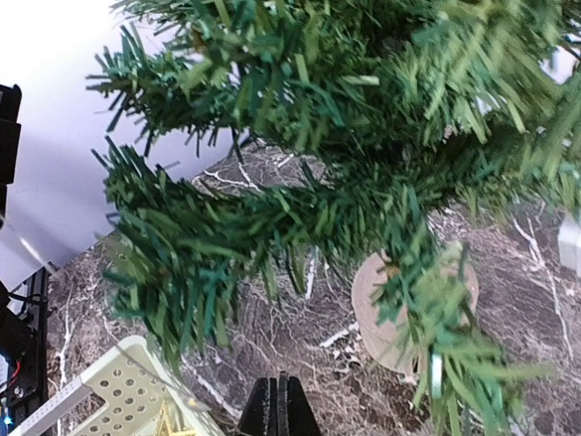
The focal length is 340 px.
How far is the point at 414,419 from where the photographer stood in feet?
0.656

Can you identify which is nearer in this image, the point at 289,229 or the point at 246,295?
the point at 289,229

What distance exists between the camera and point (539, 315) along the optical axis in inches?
8.62

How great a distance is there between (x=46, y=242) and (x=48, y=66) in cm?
32.2

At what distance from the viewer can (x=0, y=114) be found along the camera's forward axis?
0.102 m

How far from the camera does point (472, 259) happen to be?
0.932ft

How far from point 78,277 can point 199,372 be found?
1.036 feet

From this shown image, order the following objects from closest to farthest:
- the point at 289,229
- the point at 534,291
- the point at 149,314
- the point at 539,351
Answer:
the point at 149,314 → the point at 289,229 → the point at 539,351 → the point at 534,291

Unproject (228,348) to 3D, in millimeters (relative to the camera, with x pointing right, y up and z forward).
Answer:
(-56, -121, 297)

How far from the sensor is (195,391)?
0.267m

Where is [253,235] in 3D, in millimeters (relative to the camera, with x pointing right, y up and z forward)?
(-12, -6, 107)

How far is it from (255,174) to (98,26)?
1.218 feet

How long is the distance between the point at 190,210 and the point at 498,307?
0.843 ft

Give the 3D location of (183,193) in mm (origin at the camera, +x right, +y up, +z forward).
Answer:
(-37, 9, 113)

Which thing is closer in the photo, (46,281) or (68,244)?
(46,281)

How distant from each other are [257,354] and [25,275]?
551 mm

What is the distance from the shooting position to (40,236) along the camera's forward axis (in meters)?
0.514

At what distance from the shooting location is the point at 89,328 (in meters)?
0.369

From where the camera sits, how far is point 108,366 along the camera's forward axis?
21.3 cm

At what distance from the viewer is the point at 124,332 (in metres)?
0.348

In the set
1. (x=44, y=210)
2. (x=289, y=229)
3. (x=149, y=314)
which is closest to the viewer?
(x=149, y=314)

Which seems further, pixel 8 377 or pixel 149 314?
pixel 8 377

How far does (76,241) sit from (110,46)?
362 millimetres
